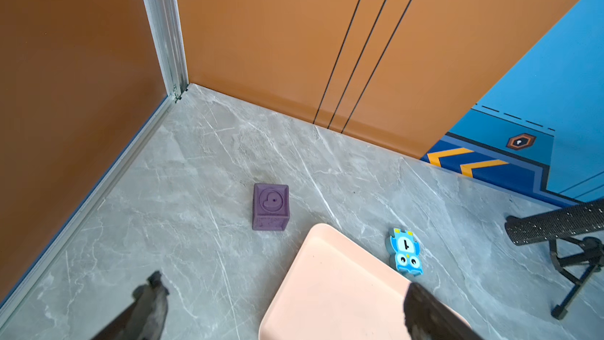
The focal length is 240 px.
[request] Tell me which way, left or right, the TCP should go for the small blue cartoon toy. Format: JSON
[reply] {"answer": "right"}
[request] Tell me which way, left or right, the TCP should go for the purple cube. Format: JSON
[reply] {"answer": "left"}
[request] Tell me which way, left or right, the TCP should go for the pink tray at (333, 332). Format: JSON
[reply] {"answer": "right"}
